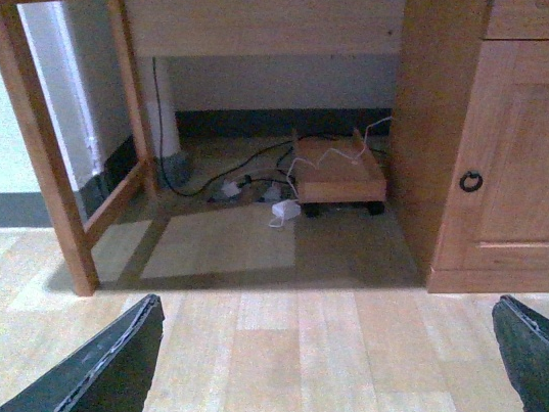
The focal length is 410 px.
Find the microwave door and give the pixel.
Not found
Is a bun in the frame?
No
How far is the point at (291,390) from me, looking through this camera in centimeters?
69.7
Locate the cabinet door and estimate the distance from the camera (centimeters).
(537,153), 72.1 centimeters
